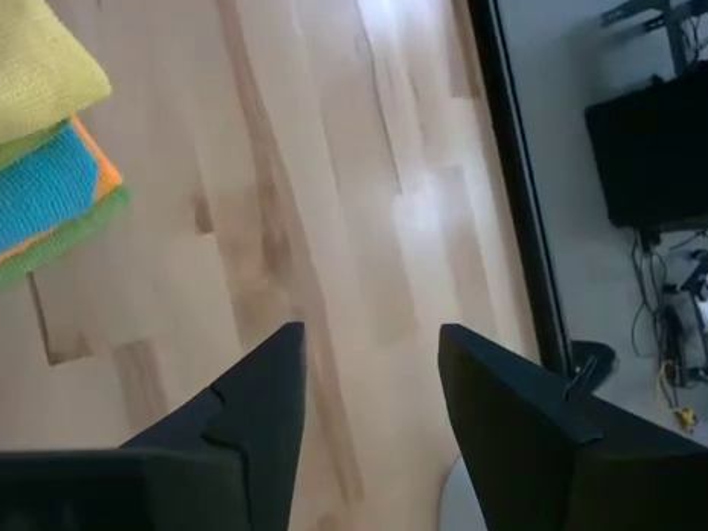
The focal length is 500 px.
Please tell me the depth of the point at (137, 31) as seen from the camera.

24.2 centimetres

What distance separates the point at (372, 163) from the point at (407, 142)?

4.1 centimetres

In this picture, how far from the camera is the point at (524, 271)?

43.6 centimetres

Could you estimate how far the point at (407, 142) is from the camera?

35.9 centimetres

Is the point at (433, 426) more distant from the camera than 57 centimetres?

No

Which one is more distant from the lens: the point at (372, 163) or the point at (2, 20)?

The point at (372, 163)

